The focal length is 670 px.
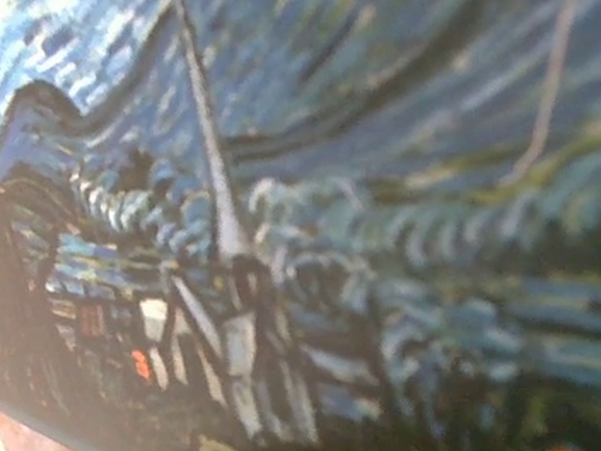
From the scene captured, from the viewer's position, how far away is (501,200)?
36 millimetres

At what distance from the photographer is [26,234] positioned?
6.6 centimetres

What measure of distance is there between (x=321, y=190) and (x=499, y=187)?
0.037 feet

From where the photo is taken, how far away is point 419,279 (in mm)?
41

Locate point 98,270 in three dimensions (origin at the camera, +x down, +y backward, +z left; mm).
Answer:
(4, -60, 18)

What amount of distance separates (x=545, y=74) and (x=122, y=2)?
30 mm

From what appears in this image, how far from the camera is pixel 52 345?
70 millimetres

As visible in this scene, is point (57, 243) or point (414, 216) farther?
point (57, 243)

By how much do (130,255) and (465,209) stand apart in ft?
0.101

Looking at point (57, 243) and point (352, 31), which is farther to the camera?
point (57, 243)

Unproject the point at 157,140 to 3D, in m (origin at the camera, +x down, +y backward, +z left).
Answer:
(-0.006, -0.050, 0.011)

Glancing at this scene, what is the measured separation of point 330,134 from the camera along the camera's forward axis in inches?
1.62

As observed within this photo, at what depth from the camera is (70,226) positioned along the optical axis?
0.199 feet

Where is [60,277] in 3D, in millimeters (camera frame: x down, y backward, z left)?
(5, -65, 24)

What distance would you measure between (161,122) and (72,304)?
25 mm

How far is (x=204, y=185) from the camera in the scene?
49mm

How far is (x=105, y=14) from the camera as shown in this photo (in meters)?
0.049

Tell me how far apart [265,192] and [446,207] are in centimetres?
1.3

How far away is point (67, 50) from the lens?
5.3 centimetres
